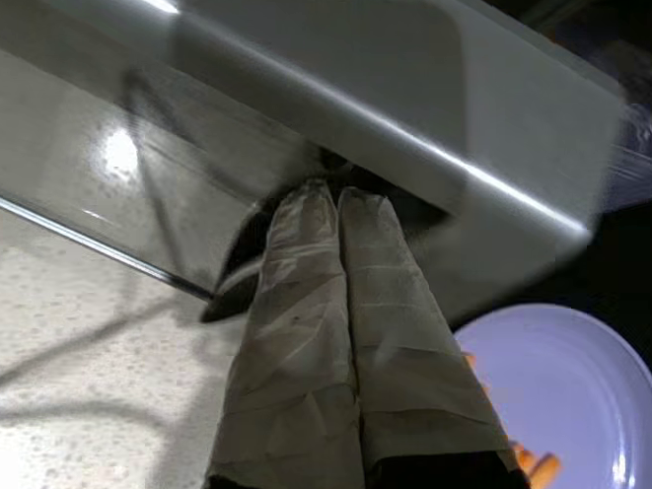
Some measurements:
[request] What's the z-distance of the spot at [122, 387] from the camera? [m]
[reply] The spot at [122, 387] sits about 0.353 m away.
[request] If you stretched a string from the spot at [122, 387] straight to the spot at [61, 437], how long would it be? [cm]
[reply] Around 4.1 cm, point to point.
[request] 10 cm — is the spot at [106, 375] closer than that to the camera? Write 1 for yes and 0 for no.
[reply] 0
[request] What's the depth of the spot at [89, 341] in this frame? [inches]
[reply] Around 13.8 in.
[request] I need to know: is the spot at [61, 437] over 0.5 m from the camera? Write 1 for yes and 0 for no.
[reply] 0
